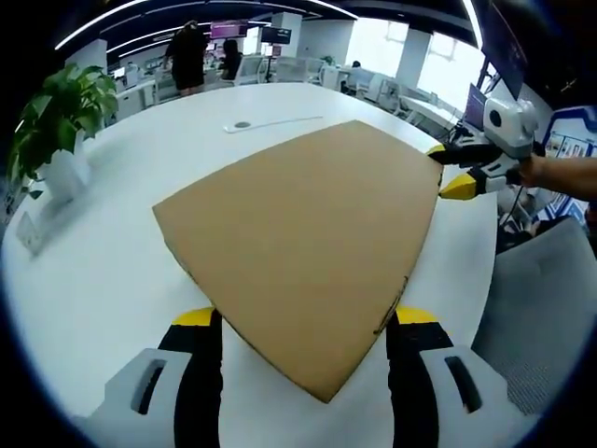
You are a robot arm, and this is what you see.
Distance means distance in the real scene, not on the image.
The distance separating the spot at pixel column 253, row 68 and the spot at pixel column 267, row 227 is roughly 9.4 ft.
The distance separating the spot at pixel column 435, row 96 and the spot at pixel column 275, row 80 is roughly 10.1 ft.
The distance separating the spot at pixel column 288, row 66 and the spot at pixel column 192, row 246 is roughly 11.1 ft.
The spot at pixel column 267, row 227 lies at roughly 0.4 ft from the camera.
